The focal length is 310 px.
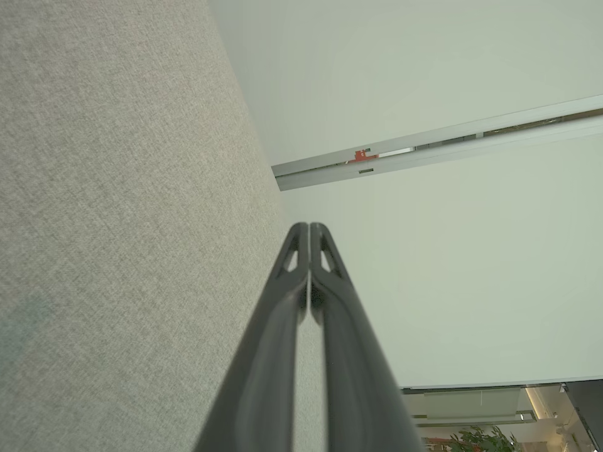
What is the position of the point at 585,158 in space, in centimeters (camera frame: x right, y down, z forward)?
(62.4, -14.8, 65.1)

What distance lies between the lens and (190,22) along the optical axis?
0.275 metres

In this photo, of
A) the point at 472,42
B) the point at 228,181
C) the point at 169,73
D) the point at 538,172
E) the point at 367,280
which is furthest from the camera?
the point at 367,280

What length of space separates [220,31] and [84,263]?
622 mm

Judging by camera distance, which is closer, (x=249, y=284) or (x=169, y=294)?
(x=169, y=294)

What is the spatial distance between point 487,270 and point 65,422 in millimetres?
958

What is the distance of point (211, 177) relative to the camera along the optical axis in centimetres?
26.5

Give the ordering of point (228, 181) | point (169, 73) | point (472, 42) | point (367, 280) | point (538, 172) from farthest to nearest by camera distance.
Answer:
point (367, 280) > point (538, 172) > point (472, 42) > point (228, 181) > point (169, 73)

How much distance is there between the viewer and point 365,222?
32.38 inches

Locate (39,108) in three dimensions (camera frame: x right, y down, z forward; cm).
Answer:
(-12.2, -5.4, 13.5)

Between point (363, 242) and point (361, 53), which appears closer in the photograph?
point (361, 53)

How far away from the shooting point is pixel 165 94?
0.221m

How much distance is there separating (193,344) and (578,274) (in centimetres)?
102.9

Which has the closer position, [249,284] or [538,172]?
[249,284]

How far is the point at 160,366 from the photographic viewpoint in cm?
18.5

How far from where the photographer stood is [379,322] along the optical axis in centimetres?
103.2

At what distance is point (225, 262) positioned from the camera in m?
0.264

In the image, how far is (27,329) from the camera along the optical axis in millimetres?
123

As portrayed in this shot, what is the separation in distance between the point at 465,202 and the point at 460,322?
0.451 meters

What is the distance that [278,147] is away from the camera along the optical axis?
73.3 cm

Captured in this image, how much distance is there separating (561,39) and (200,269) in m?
0.741

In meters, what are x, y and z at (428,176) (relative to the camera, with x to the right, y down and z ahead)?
(0.304, -0.119, 0.728)

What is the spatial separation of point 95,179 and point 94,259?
42 millimetres
